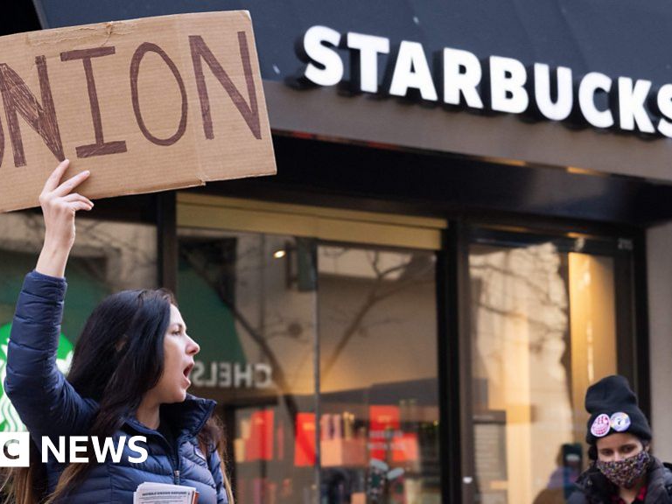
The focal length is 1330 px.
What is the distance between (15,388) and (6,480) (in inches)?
23.4

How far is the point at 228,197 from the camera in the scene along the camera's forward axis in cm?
908

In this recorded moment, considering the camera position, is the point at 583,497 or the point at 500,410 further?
the point at 500,410

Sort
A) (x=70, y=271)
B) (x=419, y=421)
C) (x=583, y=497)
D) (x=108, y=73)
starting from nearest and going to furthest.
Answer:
(x=108, y=73)
(x=583, y=497)
(x=70, y=271)
(x=419, y=421)

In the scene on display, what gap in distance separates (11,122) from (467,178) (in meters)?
5.88

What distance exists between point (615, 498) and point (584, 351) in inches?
205

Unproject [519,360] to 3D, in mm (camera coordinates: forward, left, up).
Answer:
(10642, -1466, -871)

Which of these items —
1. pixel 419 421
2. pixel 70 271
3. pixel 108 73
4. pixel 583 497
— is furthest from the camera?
pixel 419 421

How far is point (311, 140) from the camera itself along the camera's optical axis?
26.5 feet

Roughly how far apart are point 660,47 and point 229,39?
243 inches

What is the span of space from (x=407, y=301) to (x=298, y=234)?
1.13 m

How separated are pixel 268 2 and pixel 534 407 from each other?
451 cm

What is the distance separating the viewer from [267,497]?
9.37m

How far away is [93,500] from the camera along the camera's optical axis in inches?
139

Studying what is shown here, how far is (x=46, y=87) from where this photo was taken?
379 centimetres

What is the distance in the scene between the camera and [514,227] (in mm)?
10477

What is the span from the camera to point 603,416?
5915mm

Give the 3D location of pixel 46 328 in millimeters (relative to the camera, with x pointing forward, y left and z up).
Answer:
(3375, 733, -194)

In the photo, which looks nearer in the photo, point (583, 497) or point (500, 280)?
point (583, 497)

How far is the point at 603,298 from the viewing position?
11.1 metres

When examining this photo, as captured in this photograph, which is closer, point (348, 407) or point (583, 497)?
point (583, 497)

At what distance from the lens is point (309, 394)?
9.58 meters

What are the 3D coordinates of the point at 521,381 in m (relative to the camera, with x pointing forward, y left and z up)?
(10.63, -1.48, -1.04)
